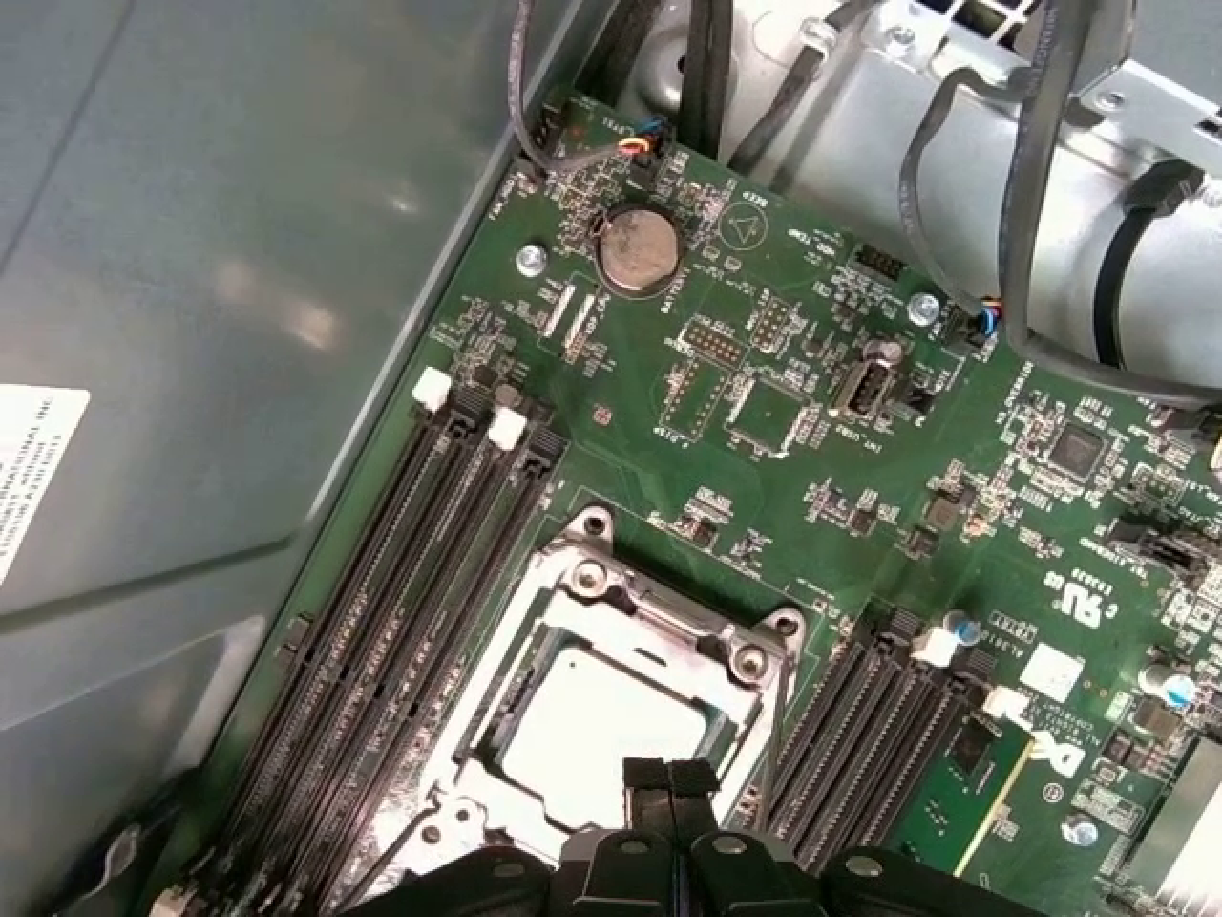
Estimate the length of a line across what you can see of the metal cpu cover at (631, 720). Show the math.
Actual size ~ 7.6 cm
Edges: (487, 647), (747, 780)
Apparent size = sqrt((747 - 487)**2 + (780 - 647)**2) = 292 px
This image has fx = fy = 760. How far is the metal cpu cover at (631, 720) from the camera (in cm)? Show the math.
Distance = focal length * actual size / apparent size = 760 * 7.6 / 292 = 19.8 cm
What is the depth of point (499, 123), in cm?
18.0
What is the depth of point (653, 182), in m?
0.192
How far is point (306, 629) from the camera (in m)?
0.197
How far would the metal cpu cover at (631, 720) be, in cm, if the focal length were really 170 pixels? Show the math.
Distance = focal length * actual size / apparent size = 170 * 7.6 / 292 = 4.4 cm
